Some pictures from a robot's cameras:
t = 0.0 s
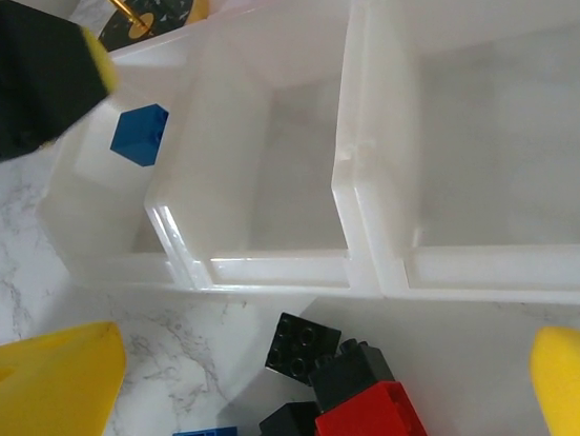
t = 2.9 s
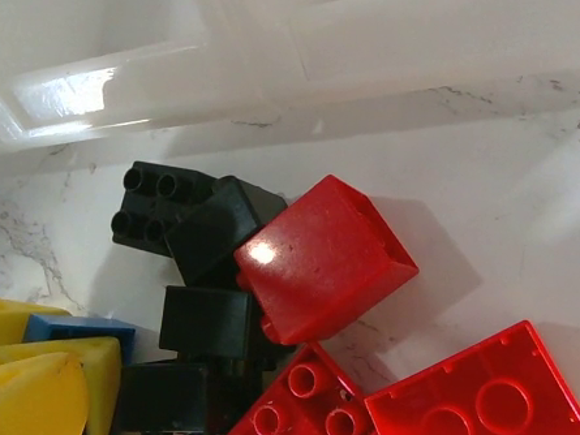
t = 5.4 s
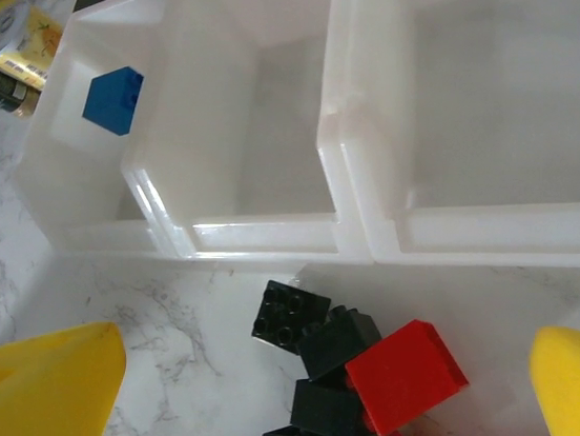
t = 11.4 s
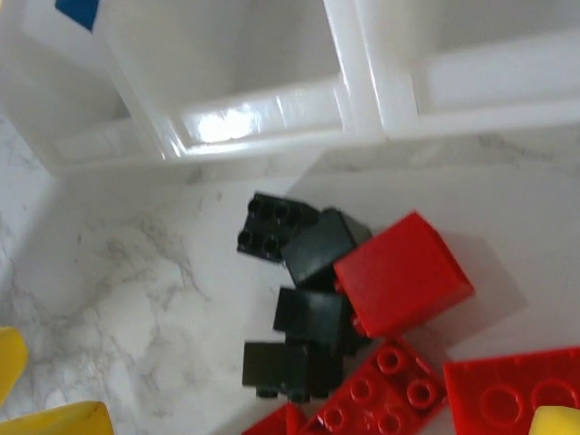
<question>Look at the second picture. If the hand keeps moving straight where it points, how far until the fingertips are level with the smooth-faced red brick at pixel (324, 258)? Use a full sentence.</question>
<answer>In the gripper's forward direction, the gap from the tips to the smooth-faced red brick at pixel (324, 258) measures 5.0 centimetres.</answer>
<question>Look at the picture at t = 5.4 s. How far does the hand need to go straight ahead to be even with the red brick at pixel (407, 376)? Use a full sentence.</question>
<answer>For the fingertips to be even with the red brick at pixel (407, 376), the arm must advance 5.3 centimetres.</answer>
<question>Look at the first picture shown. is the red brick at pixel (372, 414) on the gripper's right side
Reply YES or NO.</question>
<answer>YES</answer>
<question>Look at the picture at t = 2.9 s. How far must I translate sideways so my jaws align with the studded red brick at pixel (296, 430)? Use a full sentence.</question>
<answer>The lateral shift required before the jaws line up with the studded red brick at pixel (296, 430) is 1.2 centimetres left.</answer>
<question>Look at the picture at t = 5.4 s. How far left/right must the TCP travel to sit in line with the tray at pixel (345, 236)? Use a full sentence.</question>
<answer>The left/right gap between the gripper fingers and the tray at pixel (345, 236) measures 0.9 centimetres right.</answer>
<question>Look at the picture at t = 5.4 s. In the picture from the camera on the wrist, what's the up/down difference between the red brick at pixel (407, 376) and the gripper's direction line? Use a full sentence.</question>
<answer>According to the wrist camera, the red brick at pixel (407, 376) sits relative to the claw's center line at 7.0 centimetres down.</answer>
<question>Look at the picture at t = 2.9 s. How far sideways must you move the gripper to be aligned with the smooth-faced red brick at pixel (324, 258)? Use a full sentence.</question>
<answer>Seen from the wrist camera, the smooth-faced red brick at pixel (324, 258) is offset from the fingertips by 0.4 centimetres left.</answer>
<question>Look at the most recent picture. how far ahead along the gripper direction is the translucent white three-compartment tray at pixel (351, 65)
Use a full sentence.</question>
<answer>Moving straight along its axis, the tool tip reaches the level of the translucent white three-compartment tray at pixel (351, 65) after 10.0 centimetres.</answer>
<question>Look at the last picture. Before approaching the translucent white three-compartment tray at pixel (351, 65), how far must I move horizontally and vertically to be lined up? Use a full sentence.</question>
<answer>Pointing the fingers straight at the translucent white three-compartment tray at pixel (351, 65) calls for a shift of 1.0 centimetres right and 7.3 centimetres up.</answer>
